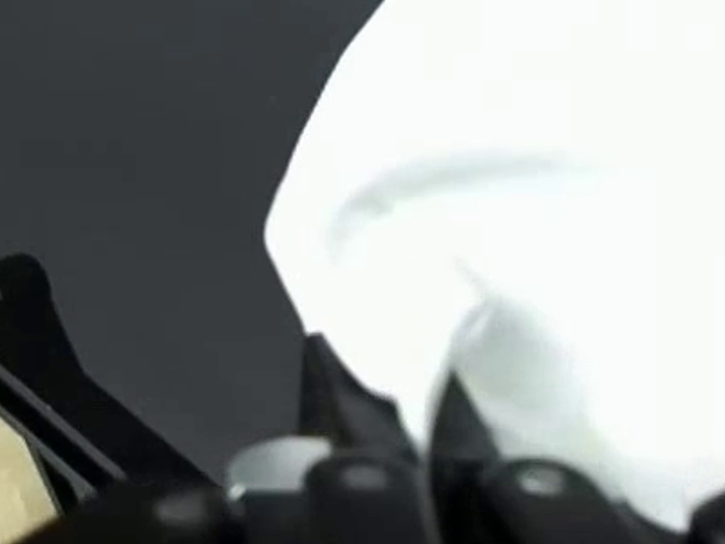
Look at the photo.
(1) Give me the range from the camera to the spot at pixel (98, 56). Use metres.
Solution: 0.626 metres.
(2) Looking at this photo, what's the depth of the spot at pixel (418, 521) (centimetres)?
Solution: 12.2 centimetres.
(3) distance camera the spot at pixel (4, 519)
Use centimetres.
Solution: 187.4 centimetres.
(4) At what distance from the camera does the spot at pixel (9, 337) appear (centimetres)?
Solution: 43.7 centimetres.
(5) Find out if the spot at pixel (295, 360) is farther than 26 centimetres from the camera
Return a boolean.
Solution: True
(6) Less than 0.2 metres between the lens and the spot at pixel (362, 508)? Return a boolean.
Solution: True
